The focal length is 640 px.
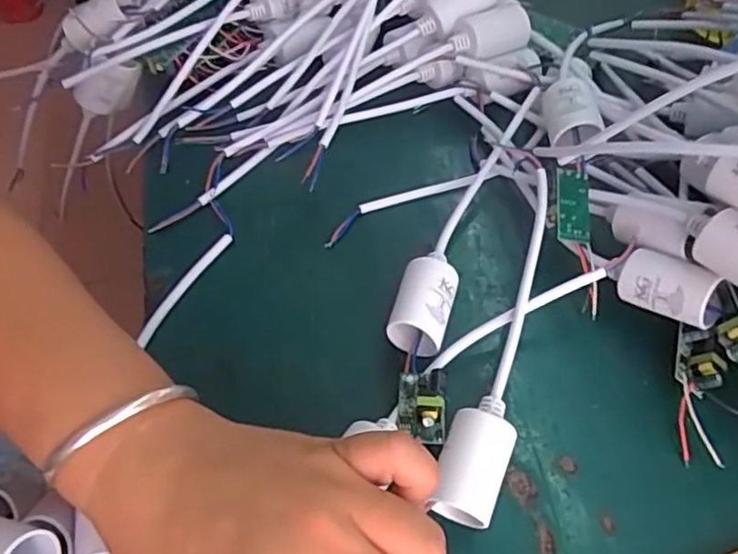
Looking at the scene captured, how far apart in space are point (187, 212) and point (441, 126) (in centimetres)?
17.1

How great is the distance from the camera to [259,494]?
0.681 ft

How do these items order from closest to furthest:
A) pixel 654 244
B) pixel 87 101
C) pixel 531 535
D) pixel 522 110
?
pixel 531 535
pixel 654 244
pixel 522 110
pixel 87 101

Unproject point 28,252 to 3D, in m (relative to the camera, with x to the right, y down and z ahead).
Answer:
(-0.146, -0.011, 0.275)

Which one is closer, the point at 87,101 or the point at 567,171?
the point at 567,171

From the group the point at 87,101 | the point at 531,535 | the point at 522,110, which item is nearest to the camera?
the point at 531,535

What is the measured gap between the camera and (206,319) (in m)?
0.342

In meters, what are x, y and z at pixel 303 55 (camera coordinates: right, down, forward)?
(-0.043, -0.147, 0.428)

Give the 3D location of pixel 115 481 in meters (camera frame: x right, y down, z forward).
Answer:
(-0.087, 0.070, 0.218)

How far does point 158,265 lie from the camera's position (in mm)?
356

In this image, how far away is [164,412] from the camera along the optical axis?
234mm

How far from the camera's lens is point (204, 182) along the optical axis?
0.389 meters

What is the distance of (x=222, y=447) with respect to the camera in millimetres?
224

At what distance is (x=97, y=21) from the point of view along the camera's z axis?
450mm

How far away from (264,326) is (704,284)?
21.5 centimetres

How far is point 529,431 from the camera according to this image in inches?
11.88

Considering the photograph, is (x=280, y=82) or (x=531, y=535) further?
(x=280, y=82)

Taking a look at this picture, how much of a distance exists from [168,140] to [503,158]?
21.1 cm

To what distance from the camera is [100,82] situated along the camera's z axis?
42.4 centimetres

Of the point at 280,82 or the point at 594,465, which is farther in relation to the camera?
the point at 280,82

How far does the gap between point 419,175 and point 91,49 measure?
22.7 centimetres

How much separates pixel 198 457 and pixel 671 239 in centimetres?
23.8

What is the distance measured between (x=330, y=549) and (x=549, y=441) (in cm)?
14.1
